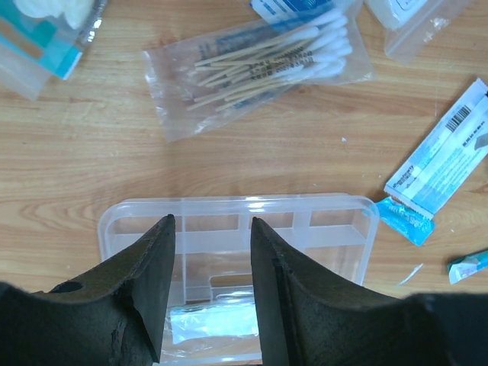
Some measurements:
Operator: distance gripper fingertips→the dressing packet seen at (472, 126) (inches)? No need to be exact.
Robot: 9 in from the fingertips.
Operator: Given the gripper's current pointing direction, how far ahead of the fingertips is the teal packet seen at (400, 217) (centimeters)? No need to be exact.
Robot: Still 7 cm.
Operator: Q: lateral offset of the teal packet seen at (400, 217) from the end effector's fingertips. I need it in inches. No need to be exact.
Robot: Looks like 6 in to the right.
